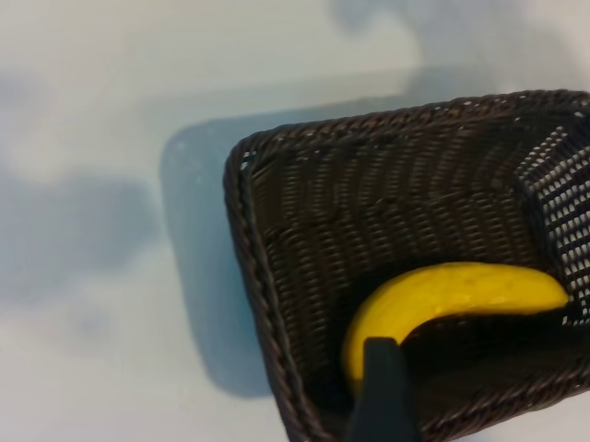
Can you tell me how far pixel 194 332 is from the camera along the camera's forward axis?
326 millimetres

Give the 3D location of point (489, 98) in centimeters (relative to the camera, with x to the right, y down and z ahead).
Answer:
(13.6, -8.0, 34.8)

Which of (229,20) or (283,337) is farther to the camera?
(229,20)

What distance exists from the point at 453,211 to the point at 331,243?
11.1 cm

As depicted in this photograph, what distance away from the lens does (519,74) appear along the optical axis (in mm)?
482

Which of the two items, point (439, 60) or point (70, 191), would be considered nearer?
point (70, 191)

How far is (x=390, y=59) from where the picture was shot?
1.454 feet

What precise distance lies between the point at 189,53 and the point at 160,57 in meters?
0.023

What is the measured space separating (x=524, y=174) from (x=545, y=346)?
142 millimetres

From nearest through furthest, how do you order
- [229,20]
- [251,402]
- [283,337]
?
1. [283,337]
2. [251,402]
3. [229,20]

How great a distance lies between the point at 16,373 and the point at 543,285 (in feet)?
1.202

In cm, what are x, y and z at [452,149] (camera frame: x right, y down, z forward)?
(11.2, -4.4, 35.6)

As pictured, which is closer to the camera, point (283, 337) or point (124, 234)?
point (283, 337)

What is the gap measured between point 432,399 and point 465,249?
137mm

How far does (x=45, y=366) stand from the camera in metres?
0.295

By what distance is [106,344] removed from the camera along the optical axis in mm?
308

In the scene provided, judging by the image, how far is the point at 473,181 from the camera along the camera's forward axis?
15.66 inches

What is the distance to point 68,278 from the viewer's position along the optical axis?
1.034ft

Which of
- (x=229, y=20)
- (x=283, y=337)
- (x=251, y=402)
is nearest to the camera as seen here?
(x=283, y=337)

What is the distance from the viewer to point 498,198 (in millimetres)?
410

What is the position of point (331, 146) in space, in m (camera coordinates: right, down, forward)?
(0.020, -0.040, 0.309)

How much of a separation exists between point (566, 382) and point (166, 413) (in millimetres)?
248

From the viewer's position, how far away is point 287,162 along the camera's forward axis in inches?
12.00
